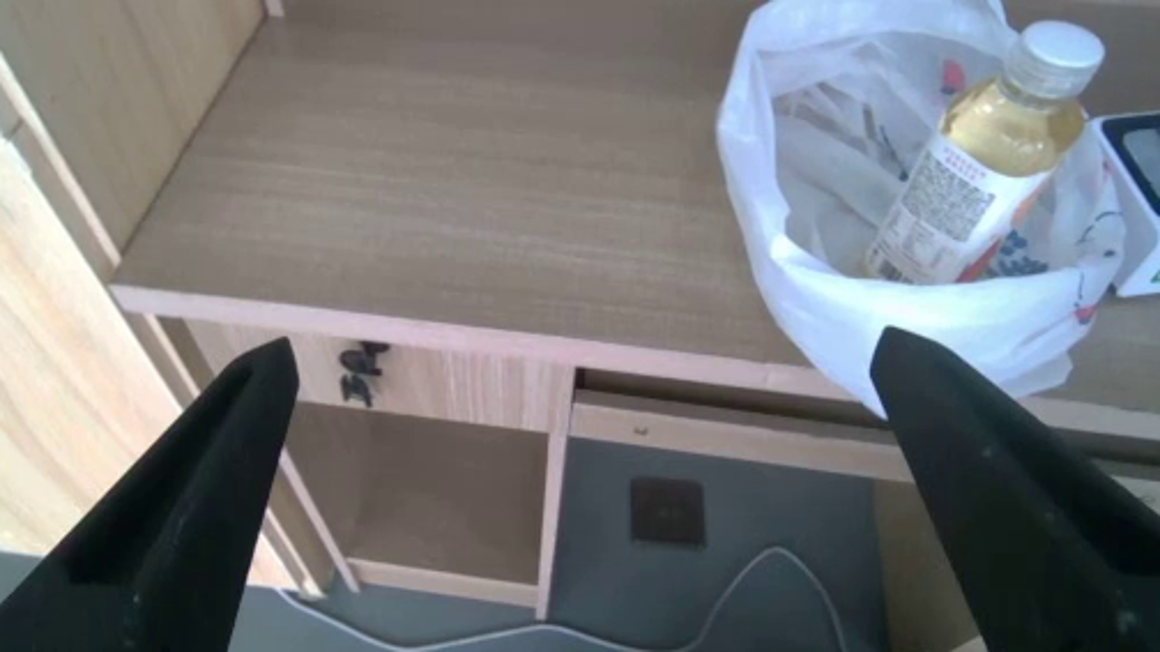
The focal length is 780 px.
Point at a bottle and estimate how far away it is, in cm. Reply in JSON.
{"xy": [1000, 146], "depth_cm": 38.9}
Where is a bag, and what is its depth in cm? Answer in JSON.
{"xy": [882, 33], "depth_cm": 55.2}
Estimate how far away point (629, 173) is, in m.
0.559
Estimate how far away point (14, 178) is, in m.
0.437
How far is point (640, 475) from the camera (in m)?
1.183
